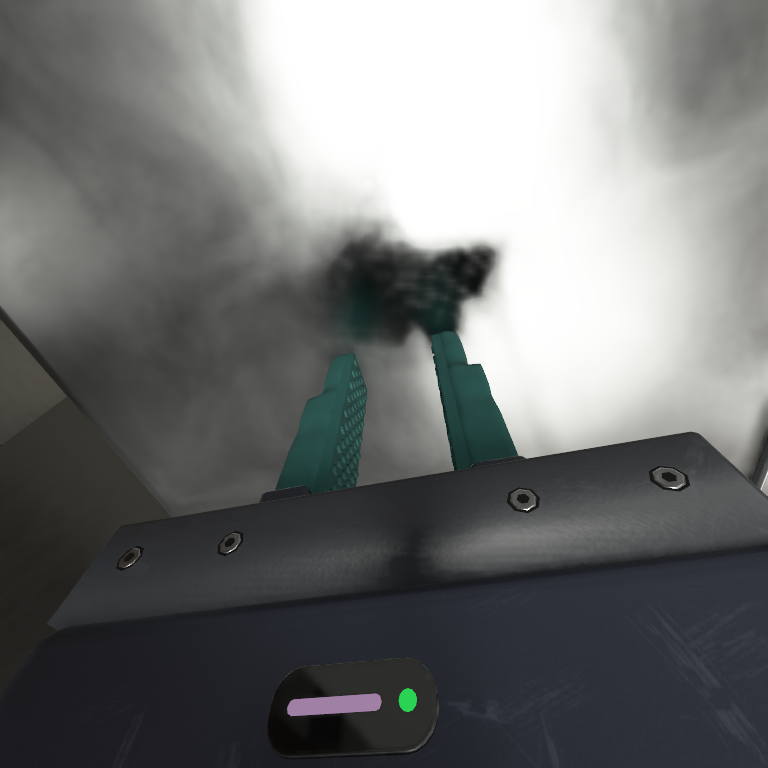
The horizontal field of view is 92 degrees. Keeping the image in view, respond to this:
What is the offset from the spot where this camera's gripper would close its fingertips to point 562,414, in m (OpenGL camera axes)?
(0.075, -0.022, -0.012)

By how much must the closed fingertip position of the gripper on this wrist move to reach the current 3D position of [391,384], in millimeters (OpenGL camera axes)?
(-2, -9, -6)

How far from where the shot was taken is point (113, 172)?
0.389ft

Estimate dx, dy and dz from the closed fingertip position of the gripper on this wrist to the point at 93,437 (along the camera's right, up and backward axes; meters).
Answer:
(-0.702, -0.137, -0.724)

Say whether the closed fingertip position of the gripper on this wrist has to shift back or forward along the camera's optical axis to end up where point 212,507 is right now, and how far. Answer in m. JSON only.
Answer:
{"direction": "forward", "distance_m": 0.053}

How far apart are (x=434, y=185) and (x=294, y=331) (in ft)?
0.241

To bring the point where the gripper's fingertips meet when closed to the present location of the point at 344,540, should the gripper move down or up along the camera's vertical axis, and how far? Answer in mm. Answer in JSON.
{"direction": "down", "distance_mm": 34}

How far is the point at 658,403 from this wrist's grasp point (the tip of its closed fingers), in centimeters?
11.6

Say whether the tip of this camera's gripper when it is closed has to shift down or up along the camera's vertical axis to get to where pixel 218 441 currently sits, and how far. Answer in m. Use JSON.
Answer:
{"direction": "down", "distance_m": 0.036}

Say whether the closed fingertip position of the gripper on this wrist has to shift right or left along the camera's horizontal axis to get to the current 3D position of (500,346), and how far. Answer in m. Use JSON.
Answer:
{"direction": "right", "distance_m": 0.041}

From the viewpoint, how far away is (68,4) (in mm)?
98

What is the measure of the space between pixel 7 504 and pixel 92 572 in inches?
38.32

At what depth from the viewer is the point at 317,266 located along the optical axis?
5.22 inches

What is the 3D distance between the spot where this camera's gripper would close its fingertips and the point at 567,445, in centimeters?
9.3

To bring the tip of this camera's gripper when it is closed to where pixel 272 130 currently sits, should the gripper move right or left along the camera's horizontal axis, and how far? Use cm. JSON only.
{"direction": "left", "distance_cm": 4.0}

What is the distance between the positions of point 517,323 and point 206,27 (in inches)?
5.17

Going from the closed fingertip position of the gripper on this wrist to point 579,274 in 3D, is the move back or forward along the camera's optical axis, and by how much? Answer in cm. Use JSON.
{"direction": "back", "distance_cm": 2.1}

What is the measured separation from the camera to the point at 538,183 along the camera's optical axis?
0.117m

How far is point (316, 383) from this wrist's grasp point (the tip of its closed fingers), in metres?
0.037

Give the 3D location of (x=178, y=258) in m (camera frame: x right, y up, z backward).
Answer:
(-0.075, 0.045, -0.132)
